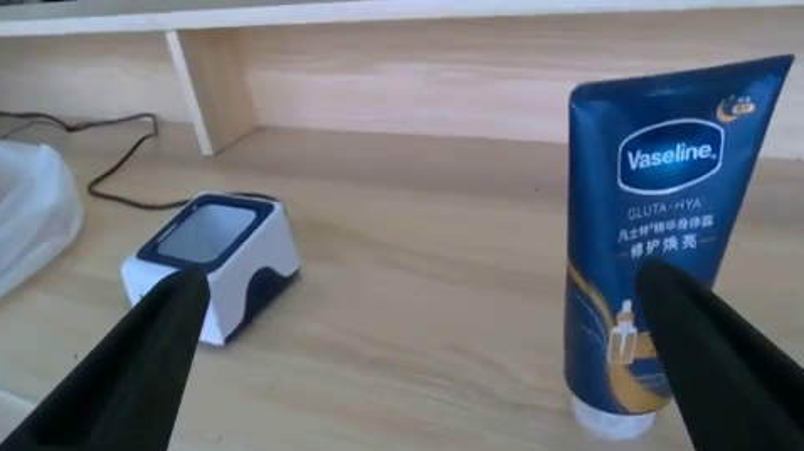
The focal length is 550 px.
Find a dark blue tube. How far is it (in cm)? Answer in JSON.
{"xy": [658, 239], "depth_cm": 24.8}
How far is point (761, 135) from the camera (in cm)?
23.3
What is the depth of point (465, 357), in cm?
39.3
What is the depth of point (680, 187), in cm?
23.9
